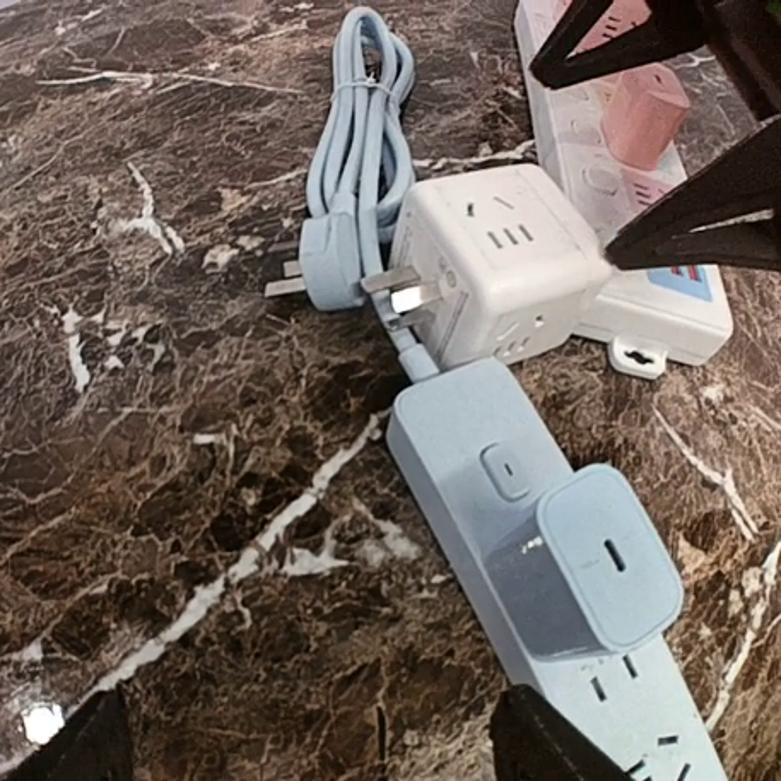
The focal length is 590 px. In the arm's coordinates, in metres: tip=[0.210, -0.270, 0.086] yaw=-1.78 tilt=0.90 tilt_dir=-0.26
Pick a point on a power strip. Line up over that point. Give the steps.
Power strip: pixel (660, 315)
Going straight down, the gripper lands at: (304, 710)
Gap right in the picture: about 0.139 m
Gap up in the picture: about 0.130 m
Picture right, in the arm's axes = (cos(yaw), sin(yaw)) = (cos(-1.78), sin(-1.78)) = (-0.208, -0.978)
Picture up, in the arm's axes = (-sin(yaw), cos(yaw)) = (0.978, -0.208)
Move = gap right * picture right + gap up * picture up = 0.139 * (-0.208, -0.978) + 0.130 * (0.978, -0.208) = (0.098, -0.163) m
New position = tip + move = (0.210, -0.270) + (0.098, -0.163) = (0.308, -0.433) m
Distance to move = sqrt(0.098^2 + (-0.163)^2) = 0.190 m
Already lined up (within 0.02 m)? 0.190 >= 0.02, so no
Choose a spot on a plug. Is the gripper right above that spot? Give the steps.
Plug: pixel (498, 264)
Going straight down, the gripper lands at: (304, 710)
Gap right in the picture: about 0.057 m
Gap up in the picture: about 0.121 m
Picture right, in the arm's axes = (cos(yaw), sin(yaw)) = (cos(-1.78), sin(-1.78)) = (-0.208, -0.978)
Picture up, in the arm's axes = (-sin(yaw), cos(yaw)) = (0.978, -0.208)
Move = gap right * picture right + gap up * picture up = 0.057 * (-0.208, -0.978) + 0.121 * (0.978, -0.208) = (0.106, -0.081) m
New position = tip + move = (0.210, -0.270) + (0.106, -0.081) = (0.316, -0.351) m
Distance to move = sqrt(0.106^2 + (-0.081)^2) = 0.133 m
Lined up (within 0.02 m)? 0.133 >= 0.02, so no
